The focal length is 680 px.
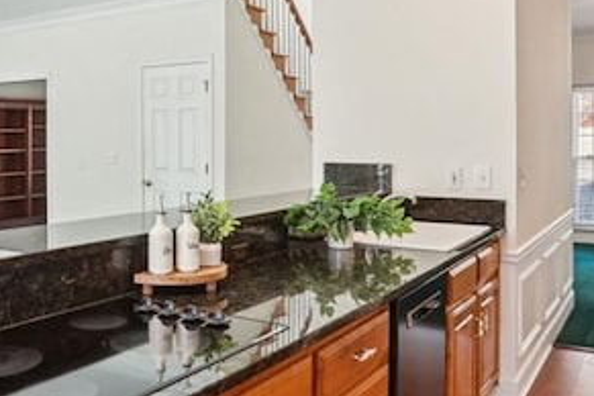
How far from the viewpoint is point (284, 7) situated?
267 inches

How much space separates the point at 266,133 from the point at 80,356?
4.88m

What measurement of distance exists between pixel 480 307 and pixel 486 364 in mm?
358

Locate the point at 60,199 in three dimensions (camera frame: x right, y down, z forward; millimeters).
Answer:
(-2474, 15, 6813)

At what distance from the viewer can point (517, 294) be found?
3718 mm

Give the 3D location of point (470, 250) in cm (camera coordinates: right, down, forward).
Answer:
(72, 21, 310)

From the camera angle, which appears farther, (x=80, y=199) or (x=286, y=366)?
(x=80, y=199)

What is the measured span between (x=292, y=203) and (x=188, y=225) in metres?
1.11

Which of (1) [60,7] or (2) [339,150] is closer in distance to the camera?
(2) [339,150]

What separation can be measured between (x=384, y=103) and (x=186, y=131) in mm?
2656

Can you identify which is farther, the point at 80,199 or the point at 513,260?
the point at 80,199

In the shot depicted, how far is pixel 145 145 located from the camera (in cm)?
626

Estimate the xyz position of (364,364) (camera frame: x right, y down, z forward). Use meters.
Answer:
(0.18, 0.48, 2.12)

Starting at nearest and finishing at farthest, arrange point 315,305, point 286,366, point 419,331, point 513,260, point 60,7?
point 286,366, point 315,305, point 419,331, point 513,260, point 60,7

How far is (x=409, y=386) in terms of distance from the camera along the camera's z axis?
95.9 inches

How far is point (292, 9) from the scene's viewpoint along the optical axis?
22.6 feet

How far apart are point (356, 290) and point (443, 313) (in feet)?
2.00

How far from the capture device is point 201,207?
2357 millimetres

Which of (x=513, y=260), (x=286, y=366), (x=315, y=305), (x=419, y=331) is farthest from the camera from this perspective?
(x=513, y=260)

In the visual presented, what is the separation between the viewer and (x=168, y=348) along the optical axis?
163cm

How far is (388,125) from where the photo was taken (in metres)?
3.83

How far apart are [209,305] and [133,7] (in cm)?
476

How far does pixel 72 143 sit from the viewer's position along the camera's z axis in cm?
668
